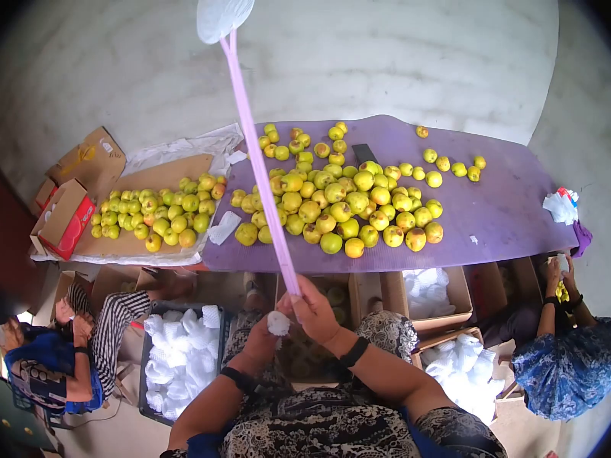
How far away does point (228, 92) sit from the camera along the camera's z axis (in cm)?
93.1

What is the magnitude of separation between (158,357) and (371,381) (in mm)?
720

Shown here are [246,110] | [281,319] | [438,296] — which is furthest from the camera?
[438,296]

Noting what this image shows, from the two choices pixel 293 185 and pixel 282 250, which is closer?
pixel 282 250

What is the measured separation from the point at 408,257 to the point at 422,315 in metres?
0.339

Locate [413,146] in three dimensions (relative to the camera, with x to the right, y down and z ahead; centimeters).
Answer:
(50.8, -39.4, 97.8)

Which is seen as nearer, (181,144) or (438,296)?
(438,296)

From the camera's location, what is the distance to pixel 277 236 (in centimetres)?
35.6

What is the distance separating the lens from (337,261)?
25.43 inches

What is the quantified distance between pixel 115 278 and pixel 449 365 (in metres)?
1.551

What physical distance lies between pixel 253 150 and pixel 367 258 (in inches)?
18.23

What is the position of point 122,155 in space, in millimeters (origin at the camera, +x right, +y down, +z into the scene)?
(-1244, -512, 1175)

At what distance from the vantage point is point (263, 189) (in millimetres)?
333

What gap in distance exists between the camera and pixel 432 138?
3.369 feet

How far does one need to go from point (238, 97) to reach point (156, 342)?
785 mm

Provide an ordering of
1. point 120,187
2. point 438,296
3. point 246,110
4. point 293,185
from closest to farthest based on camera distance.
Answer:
point 246,110 → point 293,185 → point 438,296 → point 120,187

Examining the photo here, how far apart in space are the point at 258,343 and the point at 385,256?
422 mm

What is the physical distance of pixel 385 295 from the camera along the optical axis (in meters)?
0.829

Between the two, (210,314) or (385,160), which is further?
(385,160)

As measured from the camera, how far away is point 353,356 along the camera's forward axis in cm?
38.2

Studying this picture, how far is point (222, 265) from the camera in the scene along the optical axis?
68.0 cm

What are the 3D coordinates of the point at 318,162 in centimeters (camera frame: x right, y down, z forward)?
(5.5, -27.4, 93.7)

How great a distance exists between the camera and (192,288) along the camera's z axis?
1.041 m
